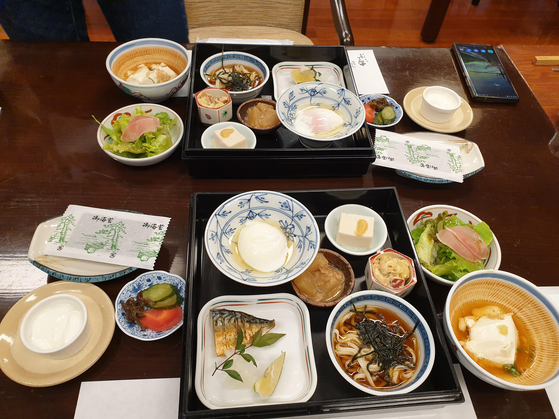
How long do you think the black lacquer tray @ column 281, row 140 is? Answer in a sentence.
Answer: I'd say 279 mm.
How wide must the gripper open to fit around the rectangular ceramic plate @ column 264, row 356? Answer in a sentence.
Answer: I'd say 132 mm.
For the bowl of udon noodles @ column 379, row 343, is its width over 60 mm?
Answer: yes
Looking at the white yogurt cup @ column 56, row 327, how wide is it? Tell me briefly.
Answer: The white yogurt cup @ column 56, row 327: about 76 mm.
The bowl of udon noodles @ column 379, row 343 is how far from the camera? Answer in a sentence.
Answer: It's roughly 462 mm from the lens.
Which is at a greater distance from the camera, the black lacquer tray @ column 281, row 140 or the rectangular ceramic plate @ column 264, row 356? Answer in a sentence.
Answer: The black lacquer tray sits farther back.
